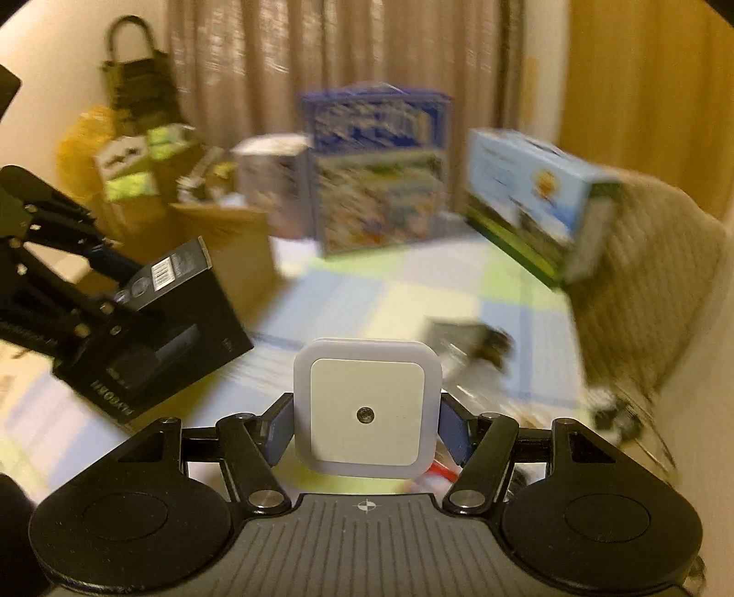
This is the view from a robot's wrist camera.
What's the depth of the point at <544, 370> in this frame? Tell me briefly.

Somewhere near 15.8 inches.

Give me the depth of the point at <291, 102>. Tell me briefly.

Approximately 57.1 inches.

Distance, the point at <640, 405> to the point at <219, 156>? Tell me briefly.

Best guess: 67.5 inches.

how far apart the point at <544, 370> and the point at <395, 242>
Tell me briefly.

About 13.7 inches, straight-line.

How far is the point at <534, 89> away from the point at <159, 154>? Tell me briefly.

Roughly 62.0 inches.

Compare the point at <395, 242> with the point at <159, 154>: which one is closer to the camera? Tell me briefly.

That would be the point at <395, 242>.

